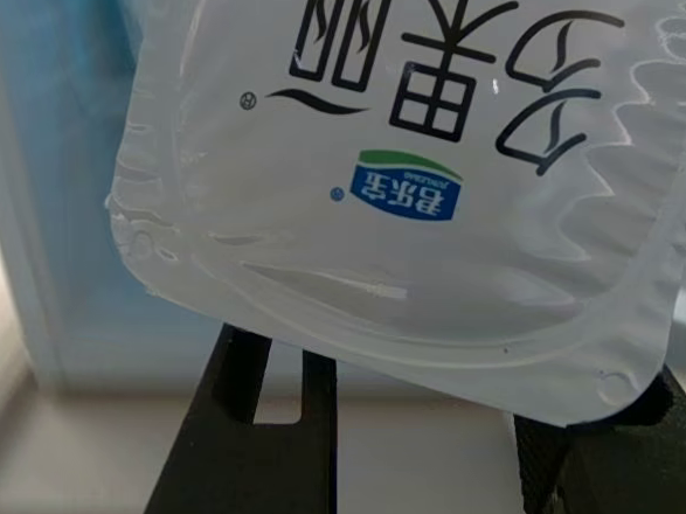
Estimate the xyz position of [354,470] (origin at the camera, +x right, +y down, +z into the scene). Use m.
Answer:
(0.008, 0.144, 0.516)

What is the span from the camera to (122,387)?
0.584m

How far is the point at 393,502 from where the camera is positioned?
0.493 meters

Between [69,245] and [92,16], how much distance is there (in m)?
0.171

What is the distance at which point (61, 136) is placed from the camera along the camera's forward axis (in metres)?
0.533

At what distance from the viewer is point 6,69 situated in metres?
0.464

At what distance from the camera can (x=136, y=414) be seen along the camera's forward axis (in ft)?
1.855

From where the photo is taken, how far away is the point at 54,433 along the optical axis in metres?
0.553

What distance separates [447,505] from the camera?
1.617 feet

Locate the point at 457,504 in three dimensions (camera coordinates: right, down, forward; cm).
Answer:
(7.4, 15.9, 49.3)

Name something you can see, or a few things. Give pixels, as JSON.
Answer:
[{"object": "cup", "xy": [430, 127]}]

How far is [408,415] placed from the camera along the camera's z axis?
0.557 metres
